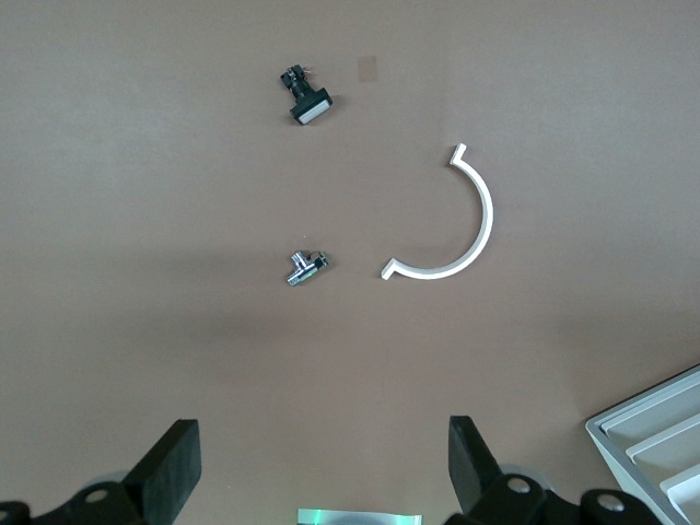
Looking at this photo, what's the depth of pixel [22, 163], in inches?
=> 22.2 inches
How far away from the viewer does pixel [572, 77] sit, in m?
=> 0.508 metres
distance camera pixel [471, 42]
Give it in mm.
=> 506 millimetres
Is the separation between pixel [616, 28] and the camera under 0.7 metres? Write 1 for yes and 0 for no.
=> 1
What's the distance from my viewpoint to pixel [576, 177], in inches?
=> 21.0 inches
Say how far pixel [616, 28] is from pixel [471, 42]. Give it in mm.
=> 168 millimetres
